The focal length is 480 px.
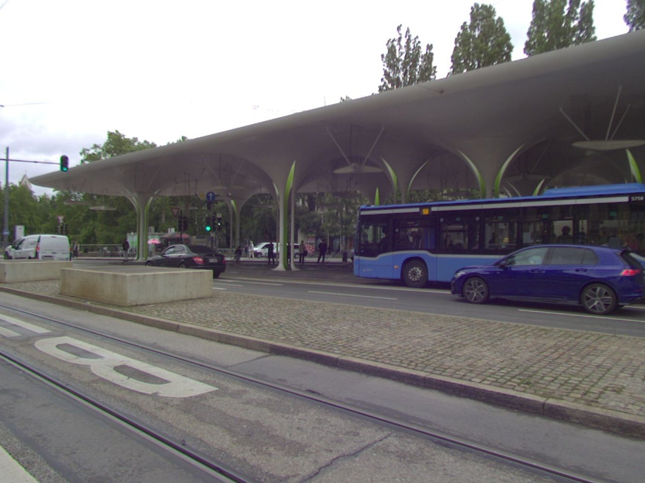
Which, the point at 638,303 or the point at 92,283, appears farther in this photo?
the point at 92,283

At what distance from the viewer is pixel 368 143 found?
78.2 ft

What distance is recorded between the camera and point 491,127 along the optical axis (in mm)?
18686

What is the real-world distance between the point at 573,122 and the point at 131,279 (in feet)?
51.1

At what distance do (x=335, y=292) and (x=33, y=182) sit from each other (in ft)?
112

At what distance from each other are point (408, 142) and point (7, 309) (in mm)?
17895

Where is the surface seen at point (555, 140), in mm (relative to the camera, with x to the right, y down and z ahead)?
(11829, -4962, 23809)

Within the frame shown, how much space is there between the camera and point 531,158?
90.3 feet

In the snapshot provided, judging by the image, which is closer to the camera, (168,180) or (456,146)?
(456,146)

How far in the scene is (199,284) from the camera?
10.9 metres

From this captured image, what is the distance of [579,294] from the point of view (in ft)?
32.5

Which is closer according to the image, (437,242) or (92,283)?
(92,283)

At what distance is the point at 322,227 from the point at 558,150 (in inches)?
1985

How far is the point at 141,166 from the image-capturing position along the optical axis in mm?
32985

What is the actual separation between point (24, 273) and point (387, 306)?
12655mm

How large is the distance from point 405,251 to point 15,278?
12904 mm

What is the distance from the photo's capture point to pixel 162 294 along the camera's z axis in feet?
33.7

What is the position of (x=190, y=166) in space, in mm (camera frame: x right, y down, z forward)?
(-9747, -5405, 35282)

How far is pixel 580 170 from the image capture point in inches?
1363

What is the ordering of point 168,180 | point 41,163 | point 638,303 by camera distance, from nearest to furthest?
point 638,303 < point 41,163 < point 168,180

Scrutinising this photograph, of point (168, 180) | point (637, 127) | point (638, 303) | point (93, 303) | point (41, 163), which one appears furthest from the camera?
point (168, 180)

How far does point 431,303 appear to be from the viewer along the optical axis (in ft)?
36.5

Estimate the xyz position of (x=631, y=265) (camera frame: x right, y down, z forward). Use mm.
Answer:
(6153, 458, 9368)
